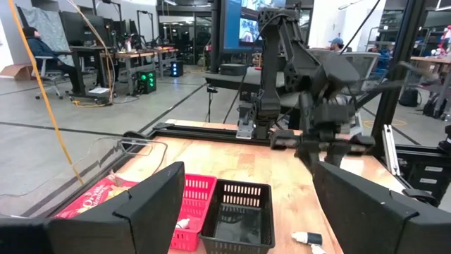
Which direction along each gripper axis, and how far, to get the fingertips on the red food packet? Reply in plain English.
9.7 in left, 8.2 in down and 11.6 in forward to reach the red food packet.

my fingertips and the red basket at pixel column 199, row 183, less than 30 in apart?
Yes.

